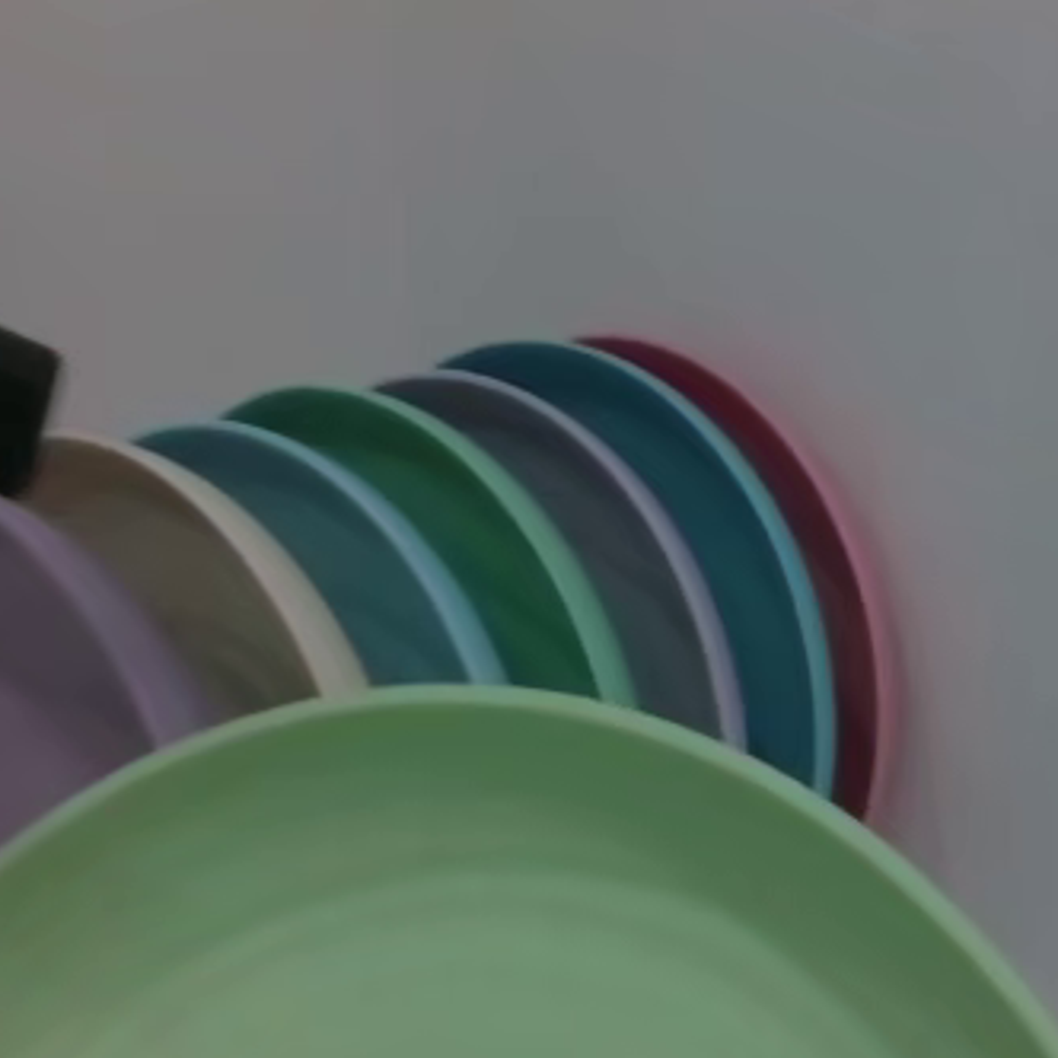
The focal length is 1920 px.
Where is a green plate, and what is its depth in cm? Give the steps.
Pixel: (514, 565)
Edge pixels: (307, 386), (633, 690)
Span in the image = sqrt((633 - 307)^2 + (690 - 386)^2) = 446 px
Actual span ≈ 10.4 cm
Distance from the camera = focal length * actual span / span in the image = 1920 * 10.4 / 446 = 44.8 cm
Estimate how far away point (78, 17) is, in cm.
61.8
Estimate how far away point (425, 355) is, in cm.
58.1
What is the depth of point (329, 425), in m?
0.45
